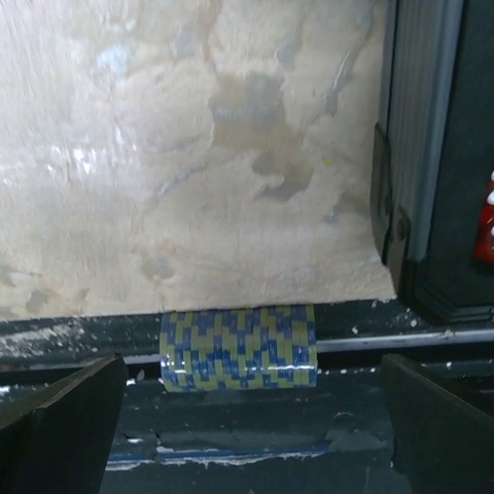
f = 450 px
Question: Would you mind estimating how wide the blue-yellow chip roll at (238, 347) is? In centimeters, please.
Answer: Around 3 centimeters

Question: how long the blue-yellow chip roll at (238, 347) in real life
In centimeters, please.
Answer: Around 7 centimeters

